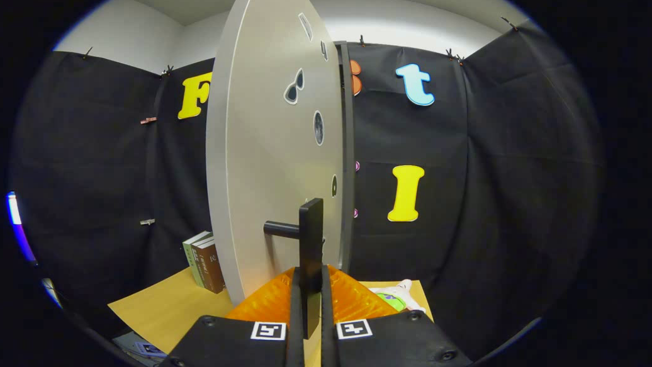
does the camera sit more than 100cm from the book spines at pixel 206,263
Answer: no
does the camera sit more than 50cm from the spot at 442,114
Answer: yes
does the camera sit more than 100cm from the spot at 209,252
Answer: no
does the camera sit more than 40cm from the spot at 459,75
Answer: yes
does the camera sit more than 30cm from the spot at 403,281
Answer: yes
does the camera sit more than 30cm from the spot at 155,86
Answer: yes
